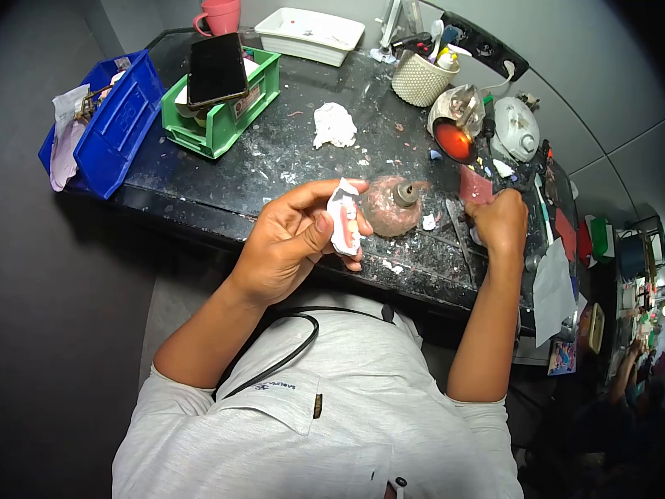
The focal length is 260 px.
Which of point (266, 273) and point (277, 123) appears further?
point (277, 123)

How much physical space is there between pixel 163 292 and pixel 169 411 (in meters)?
0.911

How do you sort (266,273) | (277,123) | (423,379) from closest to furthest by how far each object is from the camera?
(266,273)
(423,379)
(277,123)

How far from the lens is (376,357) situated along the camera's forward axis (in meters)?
0.294

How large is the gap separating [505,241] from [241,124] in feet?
1.280

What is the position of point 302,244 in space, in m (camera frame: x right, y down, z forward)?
(-0.026, -0.005, 0.220)

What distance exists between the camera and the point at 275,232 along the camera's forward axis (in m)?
0.228

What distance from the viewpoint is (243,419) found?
180 mm

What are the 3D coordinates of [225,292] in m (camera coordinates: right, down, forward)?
(-0.107, 0.042, 0.239)

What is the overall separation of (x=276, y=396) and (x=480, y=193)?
1.423 feet

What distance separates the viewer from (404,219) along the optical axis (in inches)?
11.73

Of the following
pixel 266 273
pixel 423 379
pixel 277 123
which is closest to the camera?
pixel 266 273

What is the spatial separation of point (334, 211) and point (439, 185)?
24.6cm

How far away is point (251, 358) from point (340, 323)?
0.134 metres

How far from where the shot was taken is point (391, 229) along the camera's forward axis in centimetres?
30.6

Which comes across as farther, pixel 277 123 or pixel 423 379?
pixel 277 123

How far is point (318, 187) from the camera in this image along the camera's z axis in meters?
0.220

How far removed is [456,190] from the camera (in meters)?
0.381

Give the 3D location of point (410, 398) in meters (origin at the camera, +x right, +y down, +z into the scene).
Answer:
(0.099, 0.179, 0.263)

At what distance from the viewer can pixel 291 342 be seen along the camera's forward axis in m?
0.313

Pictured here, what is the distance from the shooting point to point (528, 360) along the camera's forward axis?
1.763 ft

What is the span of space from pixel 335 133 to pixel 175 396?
16.28 inches
